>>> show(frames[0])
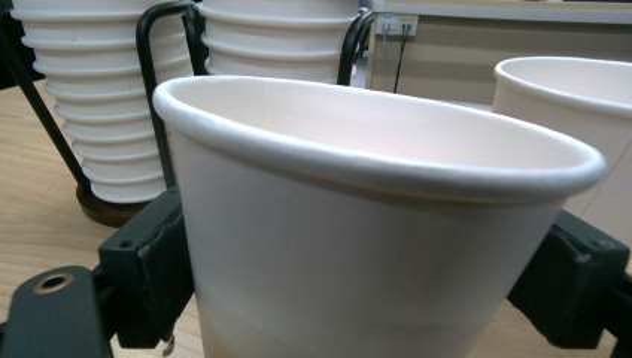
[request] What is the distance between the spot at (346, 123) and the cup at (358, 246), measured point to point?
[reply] ~2.5 inches
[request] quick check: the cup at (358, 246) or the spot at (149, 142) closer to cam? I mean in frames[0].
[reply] The cup at (358, 246) is closer to the camera.
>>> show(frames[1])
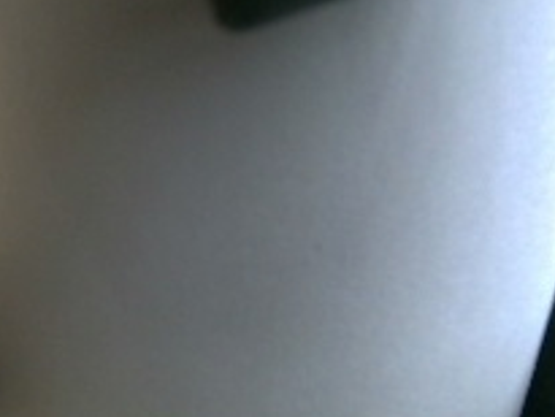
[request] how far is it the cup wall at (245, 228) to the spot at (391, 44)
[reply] Straight line: 0.7 inches.
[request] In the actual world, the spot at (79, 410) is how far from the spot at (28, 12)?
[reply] Best guess: 1.6 inches.
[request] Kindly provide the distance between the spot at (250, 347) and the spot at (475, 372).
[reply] Just about 1.0 inches.
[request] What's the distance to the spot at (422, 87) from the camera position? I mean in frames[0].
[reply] I'd say 59.3 inches.
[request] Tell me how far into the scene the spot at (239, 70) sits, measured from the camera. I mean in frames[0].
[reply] Close to 6.2 inches.
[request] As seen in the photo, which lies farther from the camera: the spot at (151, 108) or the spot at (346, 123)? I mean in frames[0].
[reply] The spot at (151, 108) sits farther back.
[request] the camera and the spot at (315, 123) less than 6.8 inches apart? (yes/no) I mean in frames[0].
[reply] Yes.
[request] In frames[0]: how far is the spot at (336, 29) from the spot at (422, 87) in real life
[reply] About 58.4 inches apart.
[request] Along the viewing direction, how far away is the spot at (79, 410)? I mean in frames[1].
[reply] 2.4 inches.
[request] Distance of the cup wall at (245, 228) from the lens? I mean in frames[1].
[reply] 2.0 inches or so.
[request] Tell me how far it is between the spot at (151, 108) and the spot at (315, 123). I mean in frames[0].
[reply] Roughly 5.1 inches in a straight line.
